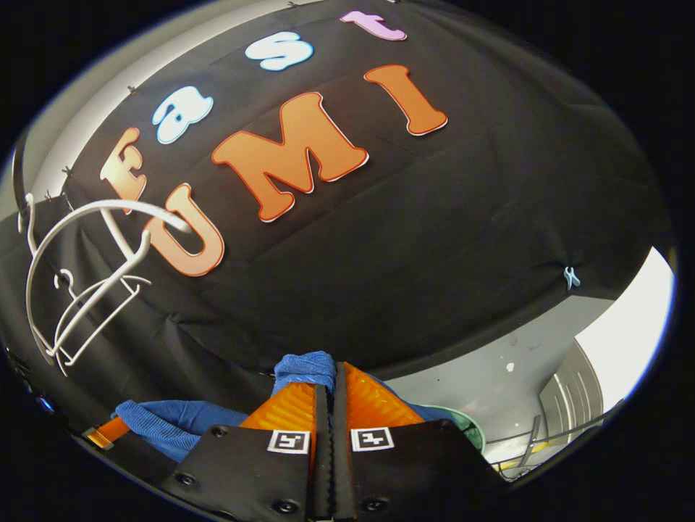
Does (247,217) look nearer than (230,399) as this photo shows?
Yes

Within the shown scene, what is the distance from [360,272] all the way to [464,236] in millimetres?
415

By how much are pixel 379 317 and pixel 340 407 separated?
0.838 m

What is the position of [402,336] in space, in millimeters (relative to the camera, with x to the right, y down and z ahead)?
(253, 378, 967)

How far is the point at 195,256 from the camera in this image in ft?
2.181

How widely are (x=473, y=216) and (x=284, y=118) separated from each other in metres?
0.727

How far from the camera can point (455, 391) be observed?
3.125 ft

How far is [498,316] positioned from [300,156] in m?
1.220

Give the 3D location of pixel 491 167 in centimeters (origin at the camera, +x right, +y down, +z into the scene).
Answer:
(53.2, -38.6, 66.6)

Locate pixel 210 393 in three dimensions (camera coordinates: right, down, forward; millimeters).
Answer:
(-662, 747, 826)

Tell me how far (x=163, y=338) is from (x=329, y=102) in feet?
3.810

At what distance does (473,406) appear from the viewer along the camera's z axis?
80.7 centimetres

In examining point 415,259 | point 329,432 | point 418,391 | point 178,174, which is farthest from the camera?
point 418,391

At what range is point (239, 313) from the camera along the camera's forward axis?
2.597 ft

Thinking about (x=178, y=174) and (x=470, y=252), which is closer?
(x=178, y=174)

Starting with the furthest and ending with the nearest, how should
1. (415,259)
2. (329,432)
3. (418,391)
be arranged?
(418,391)
(415,259)
(329,432)

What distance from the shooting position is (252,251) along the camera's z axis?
70.1cm

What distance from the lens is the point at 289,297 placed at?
792 millimetres

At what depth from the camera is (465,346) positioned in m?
1.096

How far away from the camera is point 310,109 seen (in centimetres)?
54.6

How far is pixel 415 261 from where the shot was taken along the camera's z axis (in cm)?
80.1

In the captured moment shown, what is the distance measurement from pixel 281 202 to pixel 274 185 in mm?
62
